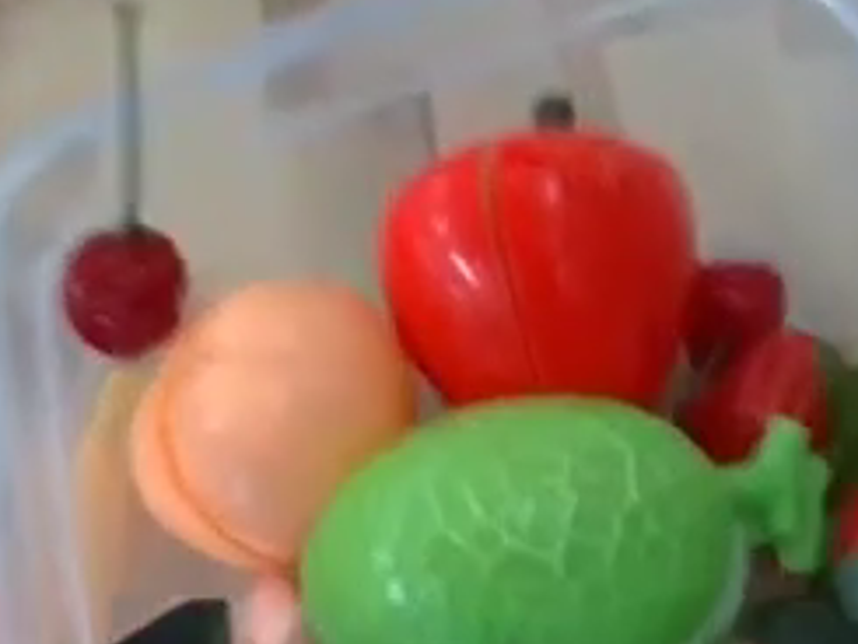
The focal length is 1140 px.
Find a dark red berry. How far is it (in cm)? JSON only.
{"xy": [124, 271], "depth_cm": 20.0}
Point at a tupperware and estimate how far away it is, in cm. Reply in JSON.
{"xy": [761, 22], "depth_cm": 27.4}
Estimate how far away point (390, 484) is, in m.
0.176
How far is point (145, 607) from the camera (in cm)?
22.8
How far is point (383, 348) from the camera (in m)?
0.192
